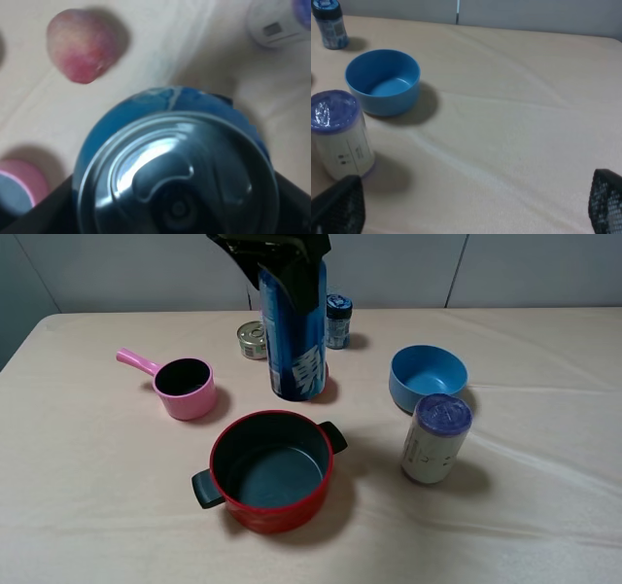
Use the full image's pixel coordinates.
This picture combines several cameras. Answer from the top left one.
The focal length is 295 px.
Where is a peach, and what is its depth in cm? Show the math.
Pixel: (85, 51)
Edge pixels: (56, 15), (108, 68)
Size in the image = sqrt((108 - 56)^2 + (68 - 15)^2) = 74 px
Real size: about 7.1 cm
Depth = focal length * real size / size in the image = 295 * 7.1 / 74 = 28.3 cm
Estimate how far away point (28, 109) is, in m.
0.35
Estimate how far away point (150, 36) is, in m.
0.35
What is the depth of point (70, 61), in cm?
28.1
